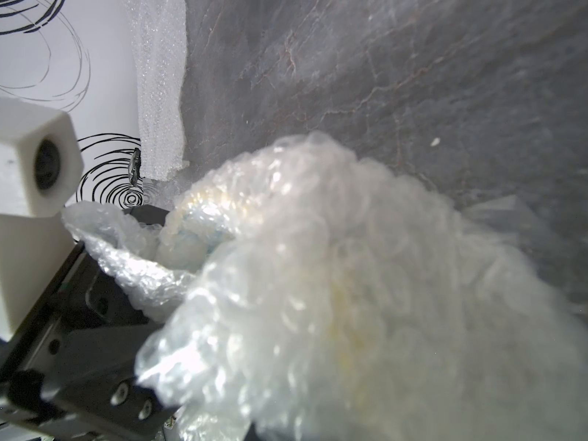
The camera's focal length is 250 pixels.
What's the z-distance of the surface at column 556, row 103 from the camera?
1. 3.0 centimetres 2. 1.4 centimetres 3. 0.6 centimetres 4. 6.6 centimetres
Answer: 4.
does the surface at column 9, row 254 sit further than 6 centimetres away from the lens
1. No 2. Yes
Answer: 2.
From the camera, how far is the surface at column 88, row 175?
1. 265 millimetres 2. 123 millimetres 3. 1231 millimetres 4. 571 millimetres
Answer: 4.
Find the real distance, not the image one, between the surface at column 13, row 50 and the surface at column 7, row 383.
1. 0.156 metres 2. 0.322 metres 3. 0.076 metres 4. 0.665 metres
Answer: 4.
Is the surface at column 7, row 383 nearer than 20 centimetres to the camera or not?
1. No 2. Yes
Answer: 2.
